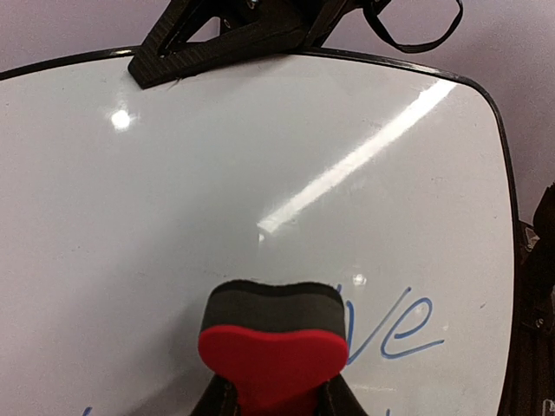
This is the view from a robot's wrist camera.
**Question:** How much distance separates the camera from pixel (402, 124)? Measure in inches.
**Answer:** 4.9

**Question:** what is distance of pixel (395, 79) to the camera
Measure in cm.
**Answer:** 12.6

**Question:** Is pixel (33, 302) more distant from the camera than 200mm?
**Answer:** Nope

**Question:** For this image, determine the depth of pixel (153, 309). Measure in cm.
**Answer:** 10.7

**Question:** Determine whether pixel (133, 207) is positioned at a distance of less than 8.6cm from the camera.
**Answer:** Nope

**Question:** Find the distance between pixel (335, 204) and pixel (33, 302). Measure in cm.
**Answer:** 14.1

